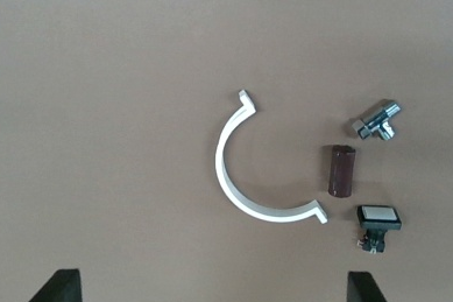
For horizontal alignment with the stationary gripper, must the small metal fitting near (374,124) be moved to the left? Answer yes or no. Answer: Yes.
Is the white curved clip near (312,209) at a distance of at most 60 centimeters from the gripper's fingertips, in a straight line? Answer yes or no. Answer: Yes.
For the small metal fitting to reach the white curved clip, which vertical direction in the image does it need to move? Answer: Down.
